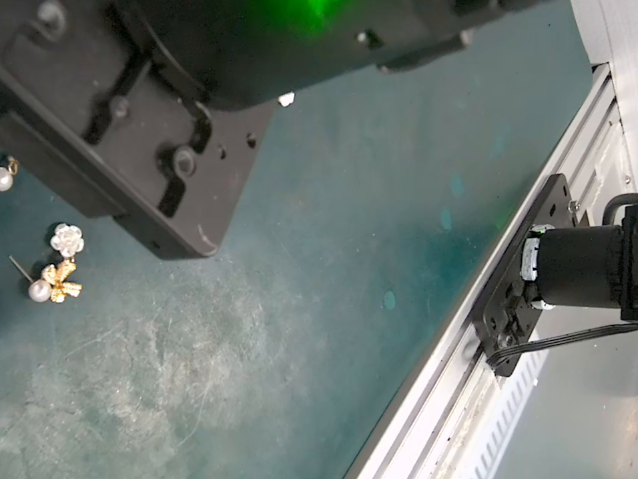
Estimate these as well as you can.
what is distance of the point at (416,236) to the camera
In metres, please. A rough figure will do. about 0.33 metres
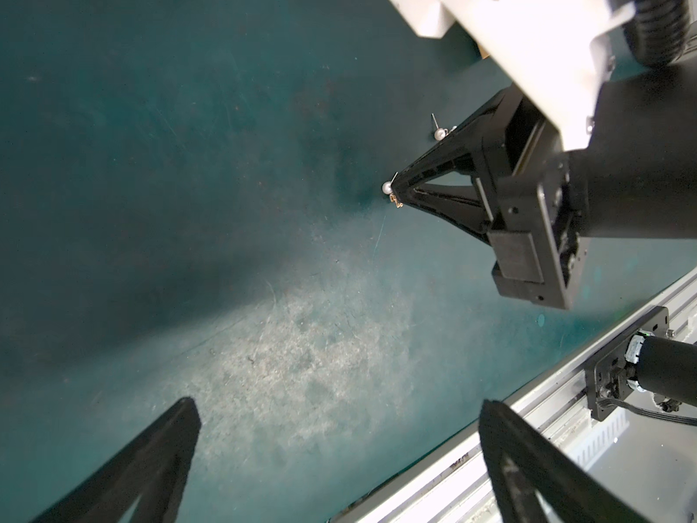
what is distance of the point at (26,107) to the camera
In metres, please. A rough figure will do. about 0.12 metres
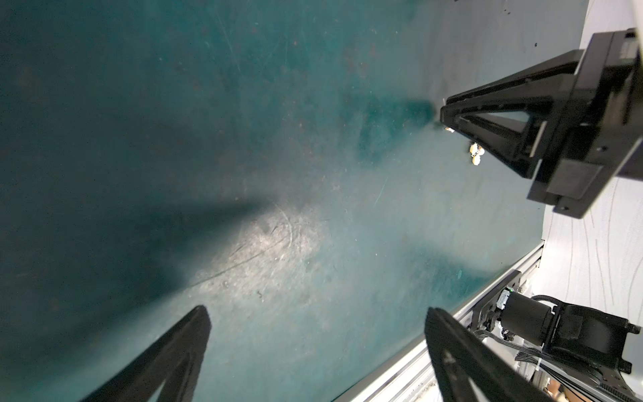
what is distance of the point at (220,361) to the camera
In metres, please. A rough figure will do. about 0.12 metres
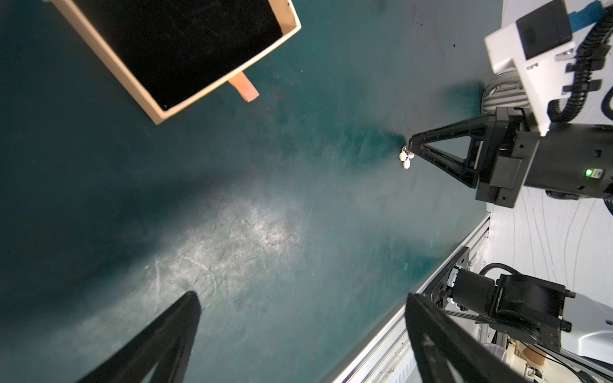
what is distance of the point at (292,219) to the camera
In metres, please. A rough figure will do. about 0.17 metres
